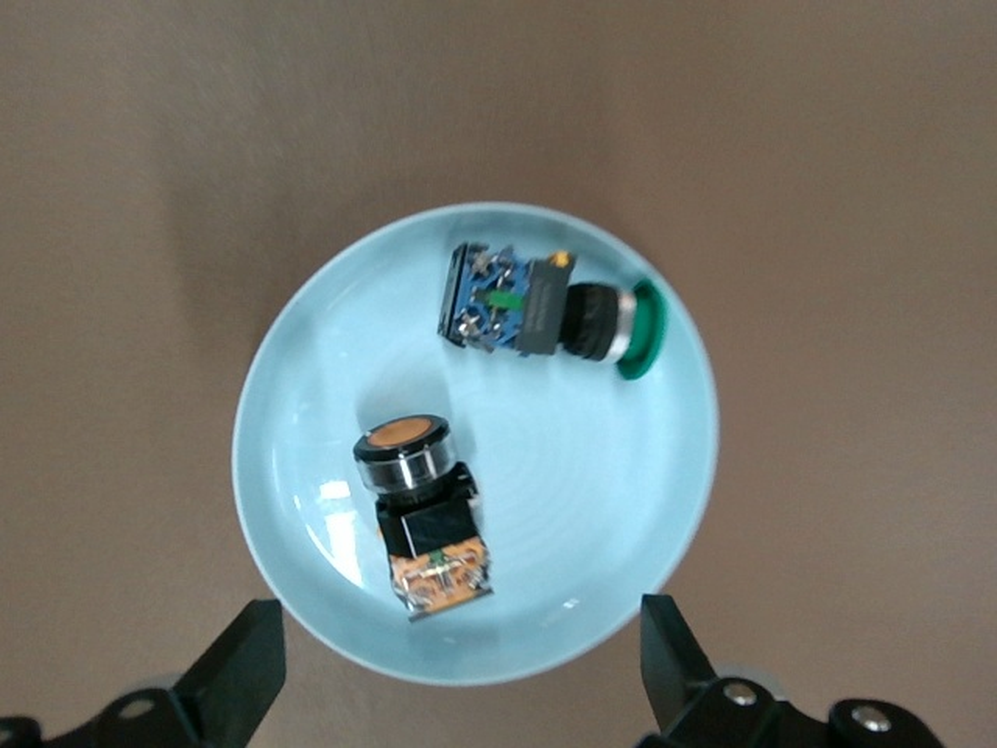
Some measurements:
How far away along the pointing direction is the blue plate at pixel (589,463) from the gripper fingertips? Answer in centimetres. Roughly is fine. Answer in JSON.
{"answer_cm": 9}
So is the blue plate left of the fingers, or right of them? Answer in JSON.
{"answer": "right"}
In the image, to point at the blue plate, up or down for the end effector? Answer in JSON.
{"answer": "up"}
